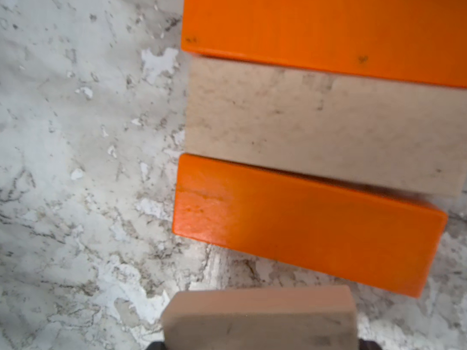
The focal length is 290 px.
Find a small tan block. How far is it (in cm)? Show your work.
Location: (263, 342)
Edge pixels: (166, 347), (357, 341)
Size in pixels = √((357 - 166)² + (347 - 341)²) = 191 px
Real size ≈ 5.5 cm
Distance = focal length × real size / size in pixels = 290 × 5.5 / 191 = 8.4 cm
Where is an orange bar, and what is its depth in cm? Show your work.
Location: (361, 236)
Edge pixels: (175, 193), (435, 254)
Size in pixels = √((435 - 175)² + (254 - 193)²) = 267 px
Real size ≈ 8.7 cm
Distance = focal length × real size / size in pixels = 290 × 8.7 / 267 = 9.4 cm
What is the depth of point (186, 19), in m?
0.090
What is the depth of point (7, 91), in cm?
12.2
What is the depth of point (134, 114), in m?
0.114
